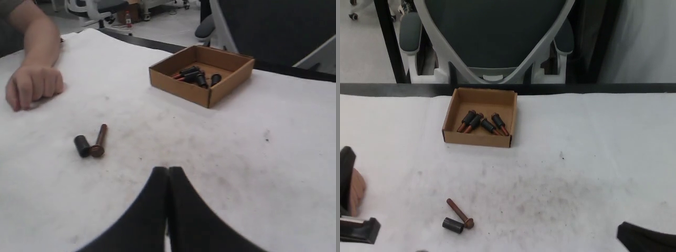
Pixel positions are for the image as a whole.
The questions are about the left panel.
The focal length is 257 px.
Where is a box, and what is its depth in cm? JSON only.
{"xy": [178, 84], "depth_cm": 48.0}
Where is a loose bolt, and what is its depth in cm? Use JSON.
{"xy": [98, 137], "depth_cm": 39.4}
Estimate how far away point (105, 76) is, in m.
0.59
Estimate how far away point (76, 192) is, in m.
0.32
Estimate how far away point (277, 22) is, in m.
0.72
